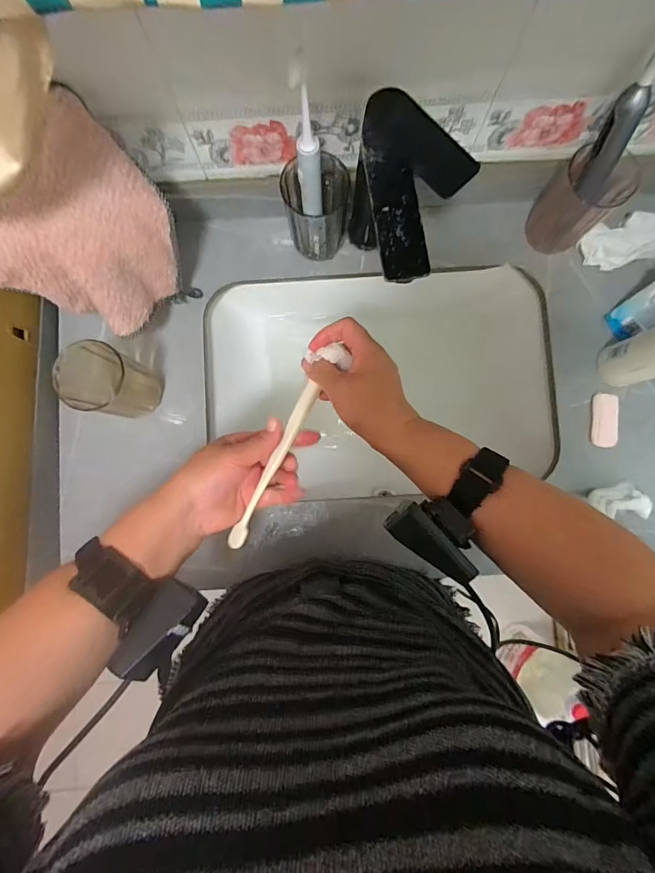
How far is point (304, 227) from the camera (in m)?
0.42
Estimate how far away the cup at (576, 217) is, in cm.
45.6
